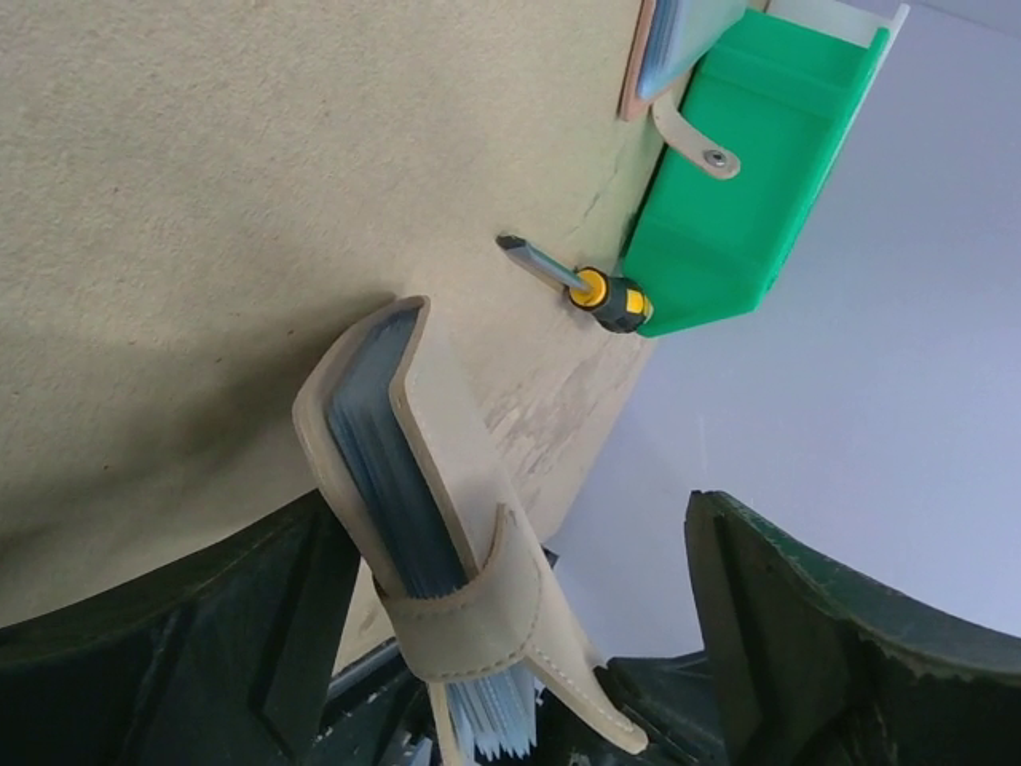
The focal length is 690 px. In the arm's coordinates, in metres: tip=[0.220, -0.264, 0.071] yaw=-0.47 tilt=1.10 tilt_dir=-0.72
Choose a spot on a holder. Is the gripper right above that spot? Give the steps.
Holder: at (421, 439)
Spot straight below the gripper: (484, 481)
Gap right in the image ≈ -0.006 m
Gap up in the image ≈ 0.027 m
Image right, in the arm's axes = (cos(yaw), sin(yaw)) = (cos(-0.47), sin(-0.47)) = (0.892, -0.453)
Image up, in the arm's axes = (-sin(yaw), cos(yaw)) = (0.453, 0.892)
Move = gap right · image right + gap up · image up = -0.006 · (0.892, -0.453) + 0.027 · (0.453, 0.892) = (0.007, 0.027) m
Target = tip + move = (0.220, -0.264) + (0.007, 0.027) = (0.227, -0.237) m
Length of the move = √(0.007² + 0.027²) = 0.028 m
Lined up (within 0.02 m)? 0.028 ≥ 0.02, so no
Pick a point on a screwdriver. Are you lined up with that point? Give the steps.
Screwdriver: at (576, 280)
Spot straight below the gripper: (484, 481)
Gap right in the image ≈ 0.133 m
Gap up in the image ≈ -0.102 m, ignoring height (the point only appears above the landing spot because of the viewpoint)
Image right, in the arm's axes = (cos(yaw), sin(yaw)) = (cos(-0.47), sin(-0.47)) = (0.892, -0.453)
Image up, in the arm's axes = (-sin(yaw), cos(yaw)) = (0.453, 0.892)
Move = gap right · image right + gap up · image up = 0.133 · (0.892, -0.453) + (-0.102) · (0.453, 0.892) = (0.072, -0.151) m
Target = tip + move = (0.220, -0.264) + (0.072, -0.151) = (0.292, -0.415) m
Length of the move = √(0.072² + (-0.151)²) = 0.167 m
Lined up (within 0.02 m)? 0.167 ≥ 0.02, so no
